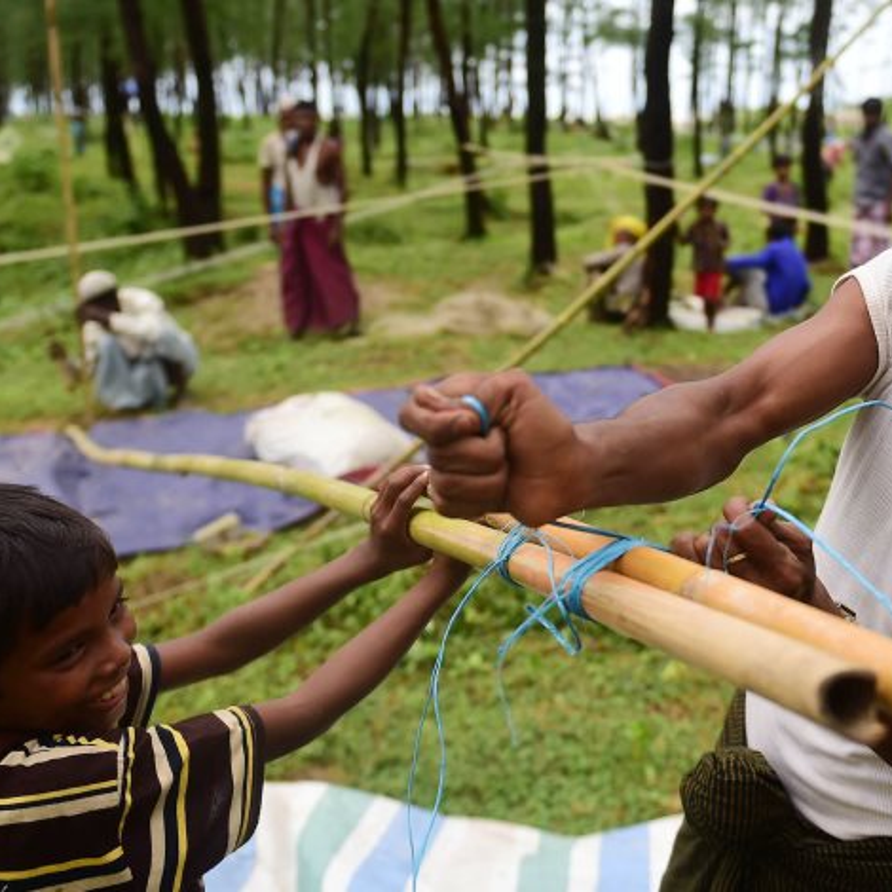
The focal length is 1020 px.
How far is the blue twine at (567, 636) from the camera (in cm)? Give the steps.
Endpoints: (648, 540), (509, 733)
Actual size ≈ 27.5 cm
Size in the image = sqrt((648 - 509)^2 + (733 - 540)^2) = 238 px
Depth = focal length * actual size / size in the image = 1020 * 27.5 / 238 = 117.9 cm
